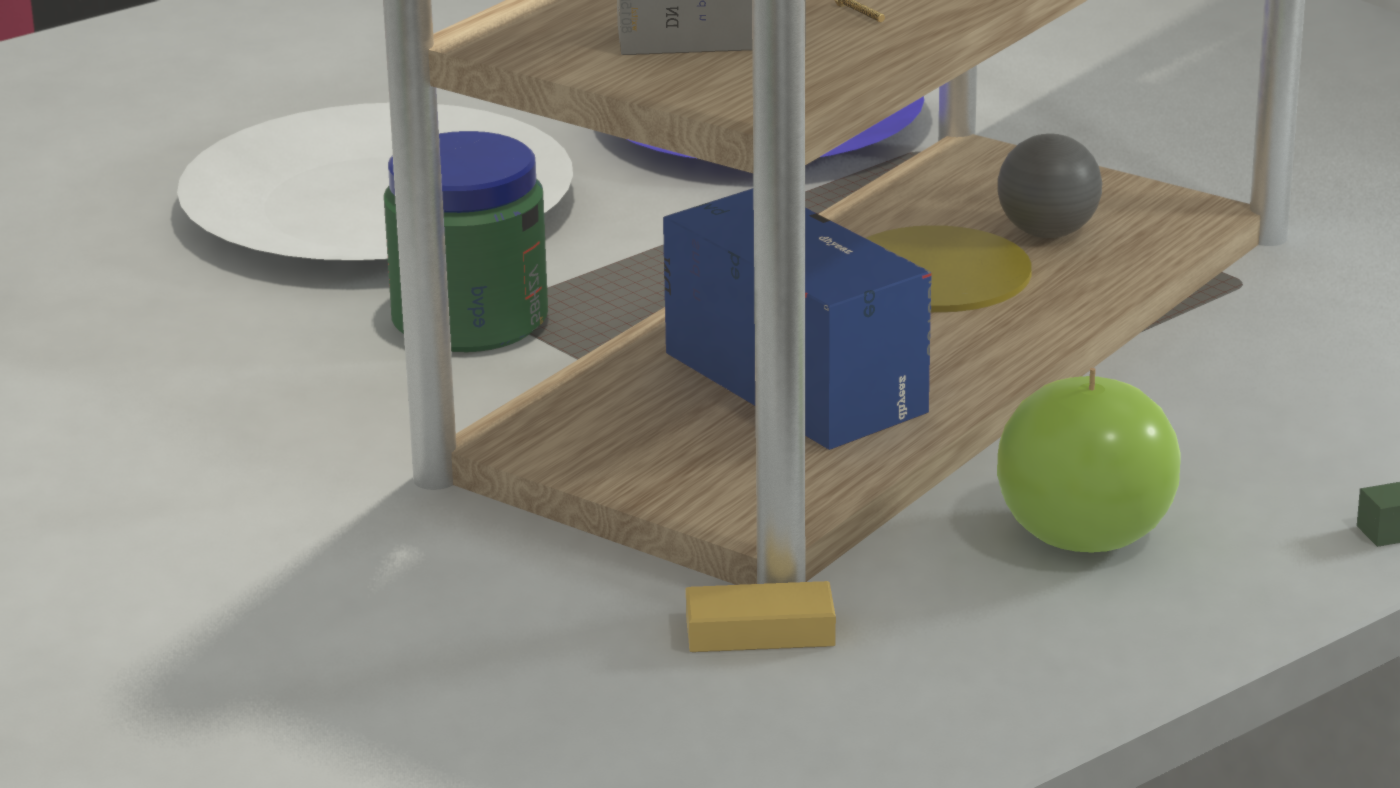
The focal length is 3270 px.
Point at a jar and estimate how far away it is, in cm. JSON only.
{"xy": [484, 240], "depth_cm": 167.5}
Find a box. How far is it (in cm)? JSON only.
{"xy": [843, 317], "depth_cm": 154.2}
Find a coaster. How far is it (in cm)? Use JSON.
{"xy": [961, 264], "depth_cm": 174.5}
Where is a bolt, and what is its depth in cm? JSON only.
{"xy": [861, 9], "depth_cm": 150.5}
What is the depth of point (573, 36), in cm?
149.0
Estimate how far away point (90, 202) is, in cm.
189.0
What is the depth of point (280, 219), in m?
1.855
